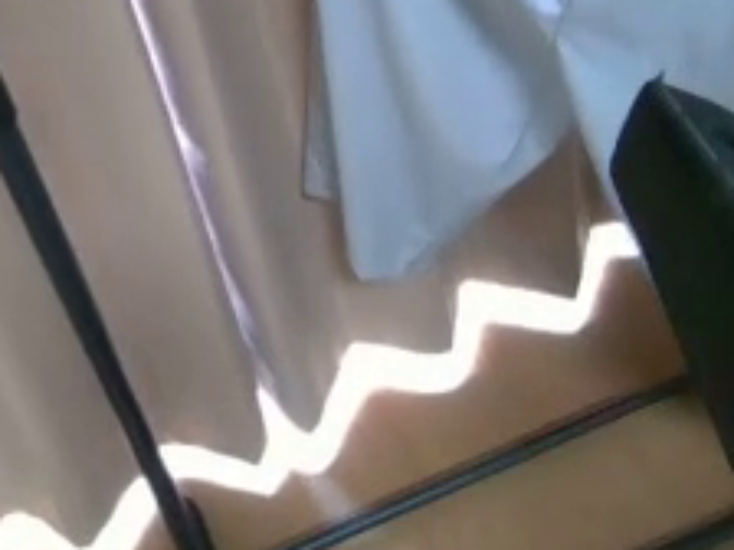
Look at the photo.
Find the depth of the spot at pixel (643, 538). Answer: Somewhere near 115.9 cm.
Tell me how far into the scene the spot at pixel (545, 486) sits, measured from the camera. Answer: Looks like 119.9 cm.
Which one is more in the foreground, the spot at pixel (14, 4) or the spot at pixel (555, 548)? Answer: The spot at pixel (14, 4) is nearer the lens.
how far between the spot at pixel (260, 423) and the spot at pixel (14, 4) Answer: 56.7 cm or so.
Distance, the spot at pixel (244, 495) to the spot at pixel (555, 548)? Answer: About 32.4 cm apart.
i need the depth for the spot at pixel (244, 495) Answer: The depth is 121.3 cm.
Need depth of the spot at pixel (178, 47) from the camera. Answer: Maybe 78.5 cm.
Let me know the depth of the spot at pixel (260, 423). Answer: 114.5 cm, roughly.
